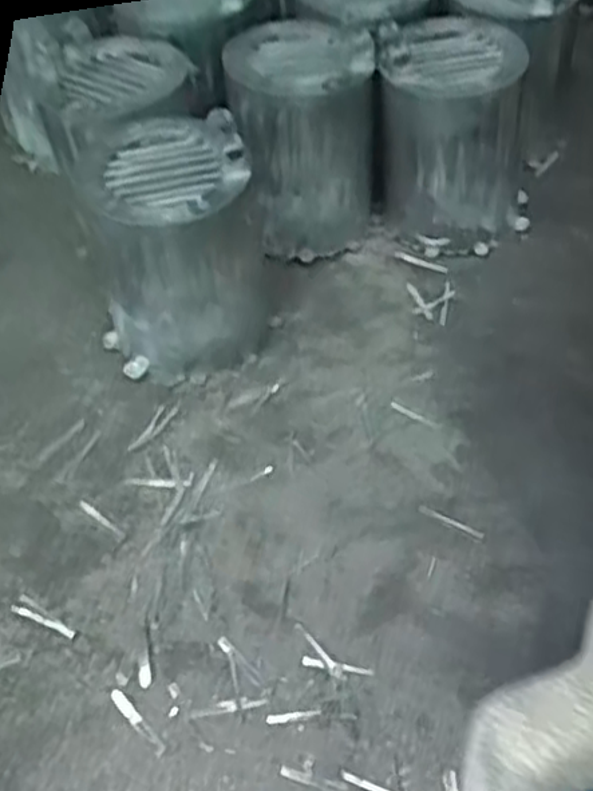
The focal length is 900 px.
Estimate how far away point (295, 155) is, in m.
0.519
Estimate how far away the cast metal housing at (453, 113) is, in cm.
55.9
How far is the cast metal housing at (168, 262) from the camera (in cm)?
49.8
